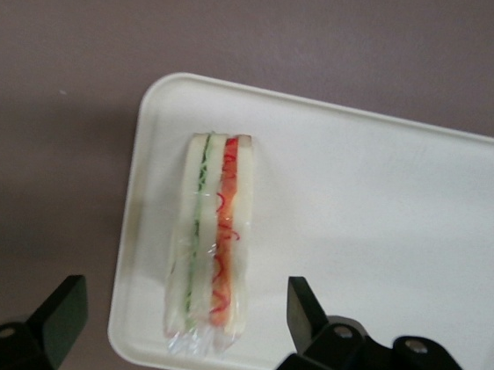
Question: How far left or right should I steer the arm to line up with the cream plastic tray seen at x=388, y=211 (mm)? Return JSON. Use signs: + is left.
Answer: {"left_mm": -164}

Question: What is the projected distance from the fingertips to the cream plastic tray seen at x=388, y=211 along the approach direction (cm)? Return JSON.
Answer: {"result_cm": 13.1}

